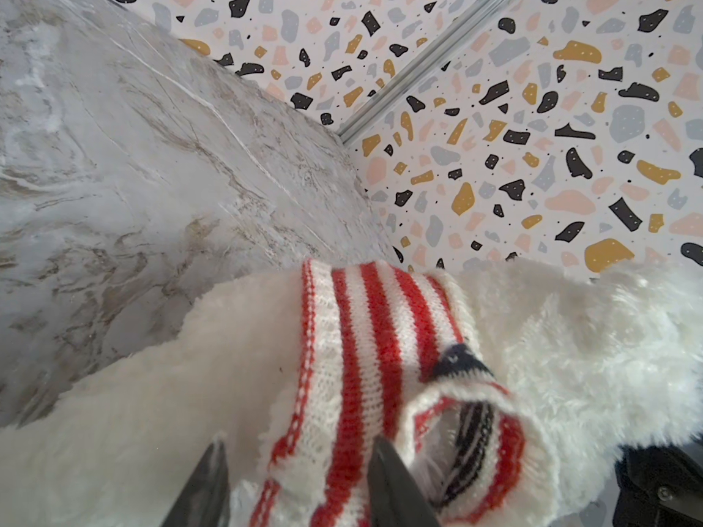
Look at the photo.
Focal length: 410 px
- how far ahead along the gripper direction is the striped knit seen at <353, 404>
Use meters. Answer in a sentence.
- Only counting the approach direction, the striped knit seen at <353, 404> is forward of the fingertip plane by 0.024 m.
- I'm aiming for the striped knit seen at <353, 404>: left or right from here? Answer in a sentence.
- With the gripper as reference, the striped knit seen at <353, 404> sits to the right.
